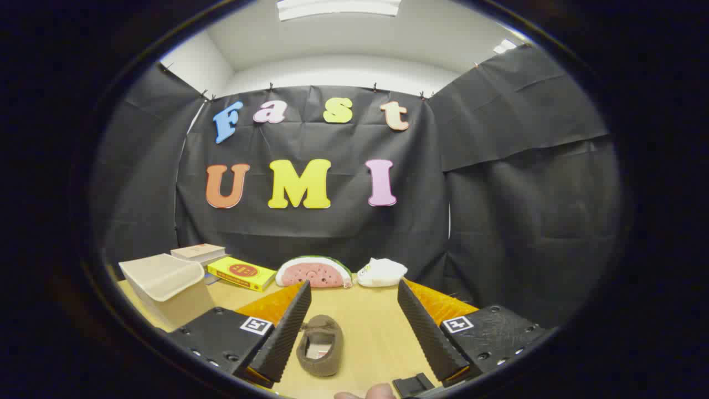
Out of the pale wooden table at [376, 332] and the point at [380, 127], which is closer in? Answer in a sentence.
Between the pale wooden table at [376, 332] and the point at [380, 127], the lens is nearest to the pale wooden table at [376, 332].
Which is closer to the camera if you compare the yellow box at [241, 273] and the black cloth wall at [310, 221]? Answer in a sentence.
Between the yellow box at [241, 273] and the black cloth wall at [310, 221], the lens is nearest to the yellow box.
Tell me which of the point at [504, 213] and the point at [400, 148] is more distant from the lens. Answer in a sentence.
Between the point at [504, 213] and the point at [400, 148], the more distant from the lens is the point at [400, 148].
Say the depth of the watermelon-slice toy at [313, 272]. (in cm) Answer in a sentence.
The watermelon-slice toy at [313, 272] has a depth from the camera of 60.4 centimetres.
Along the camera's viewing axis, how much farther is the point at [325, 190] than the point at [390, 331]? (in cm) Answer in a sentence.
The point at [325, 190] sits deeper in the scene than the point at [390, 331], by 64.6 centimetres.
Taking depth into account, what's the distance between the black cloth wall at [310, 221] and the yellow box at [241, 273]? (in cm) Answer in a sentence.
The yellow box at [241, 273] lies at a distance from the black cloth wall at [310, 221] of about 49.1 centimetres.
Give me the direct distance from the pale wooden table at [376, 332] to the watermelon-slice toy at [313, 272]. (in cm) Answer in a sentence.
The vector from the pale wooden table at [376, 332] to the watermelon-slice toy at [313, 272] has a length of 35.8 centimetres.
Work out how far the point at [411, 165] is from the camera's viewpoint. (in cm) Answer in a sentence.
The estimated depth of the point at [411, 165] from the camera is 105.4 centimetres.
